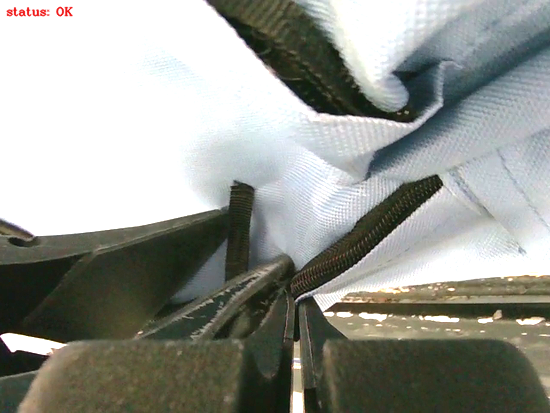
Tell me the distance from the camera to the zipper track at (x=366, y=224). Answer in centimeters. 11.6cm
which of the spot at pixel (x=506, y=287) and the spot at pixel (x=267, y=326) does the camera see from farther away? the spot at pixel (x=506, y=287)
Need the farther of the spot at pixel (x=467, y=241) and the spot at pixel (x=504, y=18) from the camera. the spot at pixel (x=467, y=241)
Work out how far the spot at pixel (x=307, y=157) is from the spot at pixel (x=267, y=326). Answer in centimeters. 5.5cm
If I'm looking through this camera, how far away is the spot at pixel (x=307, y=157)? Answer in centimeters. 12.3cm
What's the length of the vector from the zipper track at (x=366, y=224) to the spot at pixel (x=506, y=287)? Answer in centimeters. 11.2cm
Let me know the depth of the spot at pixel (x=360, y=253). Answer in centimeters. 12.0cm
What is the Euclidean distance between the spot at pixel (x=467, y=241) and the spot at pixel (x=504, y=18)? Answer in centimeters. 6.6cm
